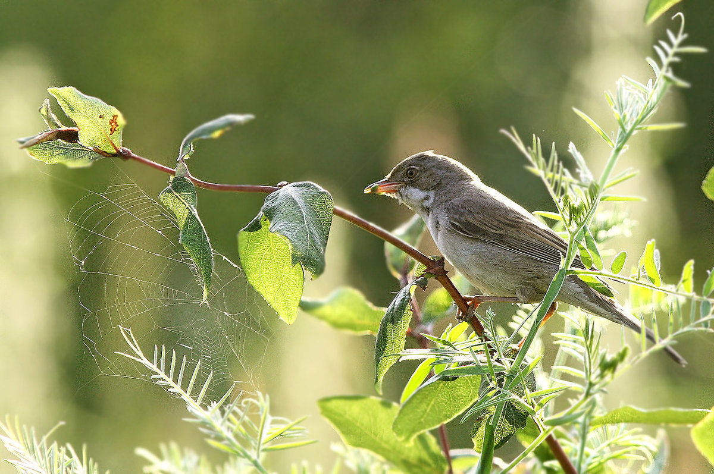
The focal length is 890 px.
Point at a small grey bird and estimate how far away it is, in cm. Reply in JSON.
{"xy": [492, 237], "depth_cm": 33.7}
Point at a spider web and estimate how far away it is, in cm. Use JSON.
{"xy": [160, 291], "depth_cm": 32.3}
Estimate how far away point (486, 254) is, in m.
0.332
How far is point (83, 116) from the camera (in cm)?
18.5
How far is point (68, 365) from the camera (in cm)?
35.7
